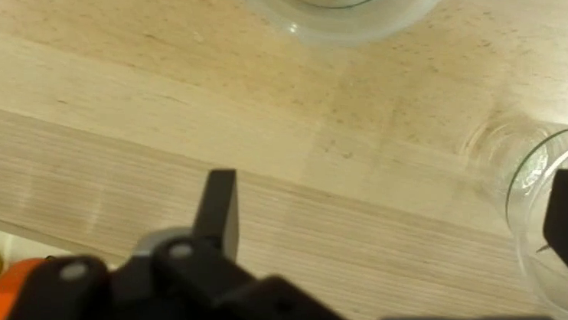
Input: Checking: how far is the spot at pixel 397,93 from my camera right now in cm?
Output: 33.1 cm.
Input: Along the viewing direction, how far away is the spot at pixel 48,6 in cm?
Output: 31.1 cm.
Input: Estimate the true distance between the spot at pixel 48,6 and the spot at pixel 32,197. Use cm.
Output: 11.2 cm.
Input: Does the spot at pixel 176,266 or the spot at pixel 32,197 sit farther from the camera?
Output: The spot at pixel 32,197.
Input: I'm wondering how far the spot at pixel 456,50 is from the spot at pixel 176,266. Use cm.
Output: 26.7 cm.
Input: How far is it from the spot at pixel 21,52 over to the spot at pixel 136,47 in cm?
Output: 6.3 cm.
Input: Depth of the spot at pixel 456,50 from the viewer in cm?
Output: 32.6 cm.
